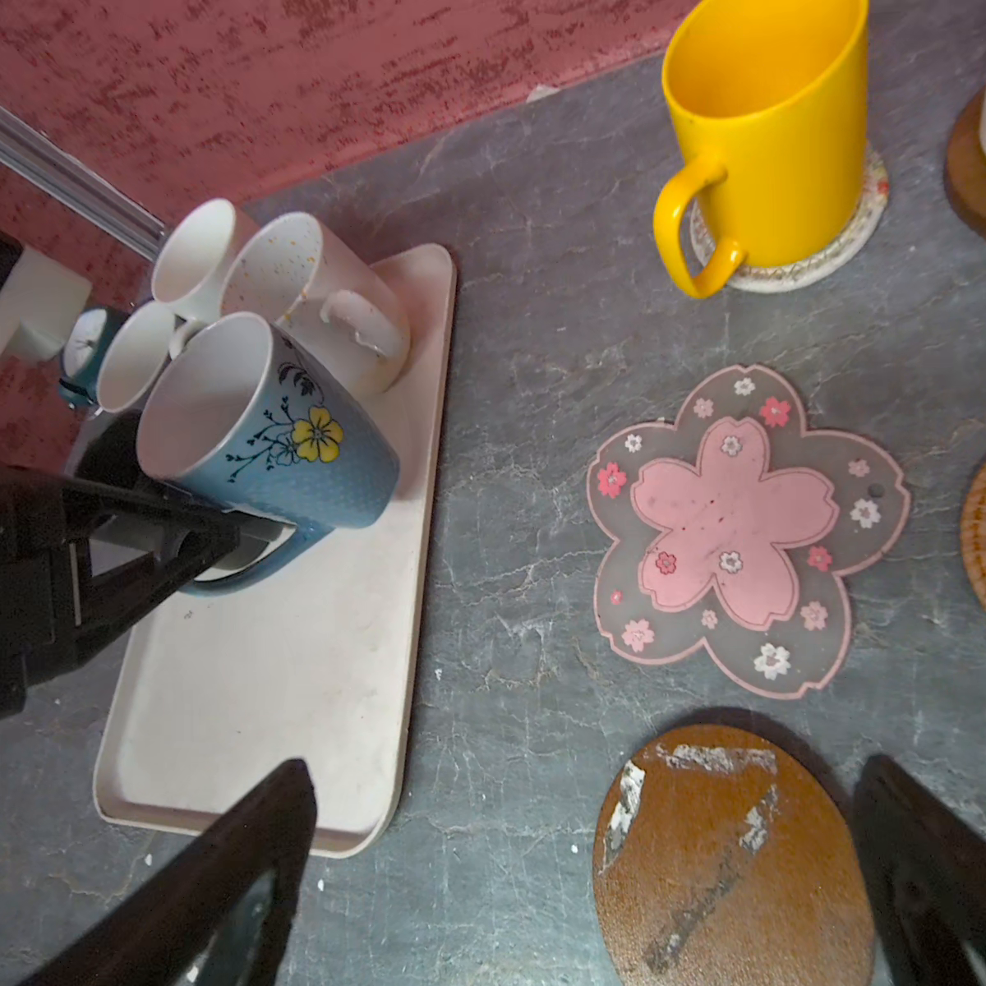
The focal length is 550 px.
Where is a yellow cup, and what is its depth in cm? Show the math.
Location: (762, 66)
Endpoints: (679, 144), (864, 152)
Size in pixels = sqrt((864 - 679)^2 + (152 - 144)^2) = 185 px
True size ≈ 8.4 cm
Depth = focal length * true size / size in pixels = 550 * 8.4 / 185 = 25.0 cm
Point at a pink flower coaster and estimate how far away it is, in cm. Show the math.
Location: (741, 508)
Endpoints: (673, 661), (794, 391)
Size in pixels = sqrt((794 - 673)^2 + (661 - 391)^2) = 296 px
True size ≈ 13.9 cm
Depth = focal length * true size / size in pixels = 550 * 13.9 / 296 = 25.8 cm
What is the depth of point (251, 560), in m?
0.267
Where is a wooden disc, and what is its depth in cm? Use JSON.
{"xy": [725, 864], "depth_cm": 21.8}
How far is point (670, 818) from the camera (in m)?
0.231
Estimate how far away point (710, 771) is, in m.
0.231
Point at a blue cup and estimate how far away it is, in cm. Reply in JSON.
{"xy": [259, 436], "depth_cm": 23.4}
